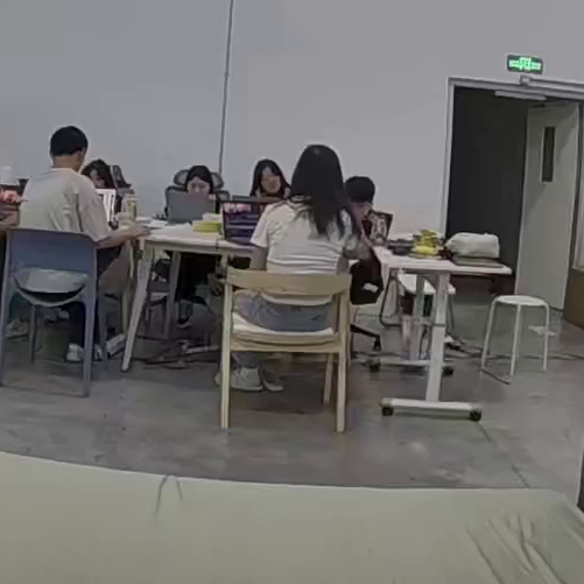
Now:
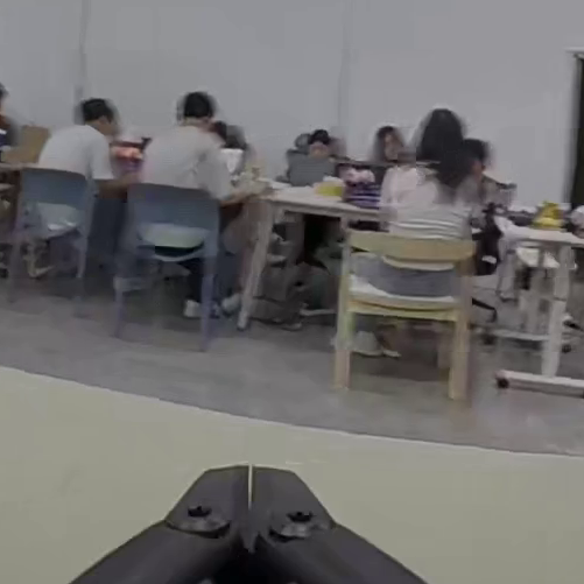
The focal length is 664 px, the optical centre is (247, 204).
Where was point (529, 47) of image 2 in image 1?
[407, 75]
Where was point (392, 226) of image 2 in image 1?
[269, 264]
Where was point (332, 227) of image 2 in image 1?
[212, 264]
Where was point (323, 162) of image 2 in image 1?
[202, 199]
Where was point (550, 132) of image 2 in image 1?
[431, 156]
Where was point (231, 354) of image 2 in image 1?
[114, 397]
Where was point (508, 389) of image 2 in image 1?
[393, 416]
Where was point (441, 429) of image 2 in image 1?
[325, 463]
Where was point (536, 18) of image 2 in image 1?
[413, 48]
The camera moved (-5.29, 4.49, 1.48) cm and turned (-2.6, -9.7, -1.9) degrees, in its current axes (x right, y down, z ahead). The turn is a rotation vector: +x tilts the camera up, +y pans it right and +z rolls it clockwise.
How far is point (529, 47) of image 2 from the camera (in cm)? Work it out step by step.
Match in image 1: (407, 75)
Lens distortion: too large to triangulate
Estimated depth ~ 555.9 cm
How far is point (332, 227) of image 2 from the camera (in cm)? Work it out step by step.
Match in image 1: (212, 264)
Lens distortion: small
With the camera's turn undone = (212, 264) rotated by (2.6, 9.7, 1.9) degrees = (323, 235)
Parallax in x = 323 - 332 = -9 px, too small to triangulate
Estimated depth ~ 462.1 cm
